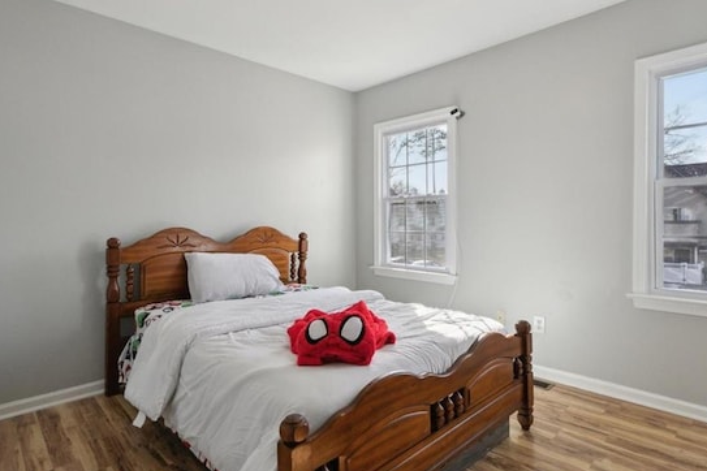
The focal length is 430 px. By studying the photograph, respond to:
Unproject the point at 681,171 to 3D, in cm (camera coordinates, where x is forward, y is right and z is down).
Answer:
(260, 199, -39)

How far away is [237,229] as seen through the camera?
11.9 feet

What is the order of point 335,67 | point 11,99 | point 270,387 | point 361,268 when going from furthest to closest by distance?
point 361,268, point 335,67, point 11,99, point 270,387

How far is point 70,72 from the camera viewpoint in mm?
2761

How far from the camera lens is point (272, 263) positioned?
3.65 metres

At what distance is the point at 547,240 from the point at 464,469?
1764 mm

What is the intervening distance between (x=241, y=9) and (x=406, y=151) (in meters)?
1.98

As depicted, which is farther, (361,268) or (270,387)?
(361,268)

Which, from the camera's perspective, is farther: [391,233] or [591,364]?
[391,233]

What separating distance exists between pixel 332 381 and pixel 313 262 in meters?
2.65

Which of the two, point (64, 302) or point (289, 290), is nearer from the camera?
point (64, 302)

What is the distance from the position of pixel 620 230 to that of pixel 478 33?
1703mm

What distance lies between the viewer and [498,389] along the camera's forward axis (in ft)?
7.24

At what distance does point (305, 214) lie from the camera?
4123mm

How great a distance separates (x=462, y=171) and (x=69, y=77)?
2937 mm

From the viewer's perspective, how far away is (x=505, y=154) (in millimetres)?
3338

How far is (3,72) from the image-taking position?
252 cm

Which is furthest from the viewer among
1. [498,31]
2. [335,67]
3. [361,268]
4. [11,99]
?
[361,268]

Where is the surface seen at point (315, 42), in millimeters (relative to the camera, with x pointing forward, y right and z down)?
(3275, -291, -1492)

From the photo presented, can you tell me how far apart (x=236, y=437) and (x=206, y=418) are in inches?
9.9

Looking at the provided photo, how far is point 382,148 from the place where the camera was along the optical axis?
14.2 feet

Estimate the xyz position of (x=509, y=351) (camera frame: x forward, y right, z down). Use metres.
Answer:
(2.29, 0.83, 0.61)

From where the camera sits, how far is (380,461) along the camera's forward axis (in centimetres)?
156
